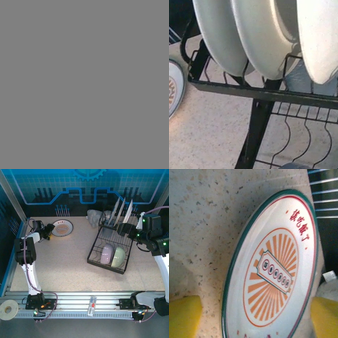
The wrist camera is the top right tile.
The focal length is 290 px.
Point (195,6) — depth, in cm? 20.4 centimeters, roughly.
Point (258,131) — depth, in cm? 47.8 centimeters, roughly.
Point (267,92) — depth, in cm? 26.1 centimeters, roughly.
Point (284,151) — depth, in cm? 47.6 centimeters, roughly.
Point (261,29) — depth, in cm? 21.3 centimeters, roughly.
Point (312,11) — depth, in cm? 17.4 centimeters, roughly.
